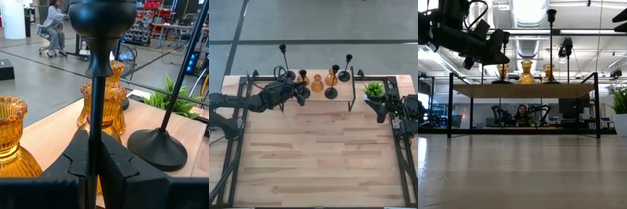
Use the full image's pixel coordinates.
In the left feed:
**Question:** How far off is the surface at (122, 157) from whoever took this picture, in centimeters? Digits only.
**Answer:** 7.4

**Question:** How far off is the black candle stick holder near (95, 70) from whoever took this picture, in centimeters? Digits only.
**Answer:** 8.0

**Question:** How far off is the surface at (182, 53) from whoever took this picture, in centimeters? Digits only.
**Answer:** 516.2

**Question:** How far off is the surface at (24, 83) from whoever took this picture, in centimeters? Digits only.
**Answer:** 270.3

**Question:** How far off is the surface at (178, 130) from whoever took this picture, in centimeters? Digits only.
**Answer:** 28.4

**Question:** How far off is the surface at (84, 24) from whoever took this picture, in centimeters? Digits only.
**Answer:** 7.2

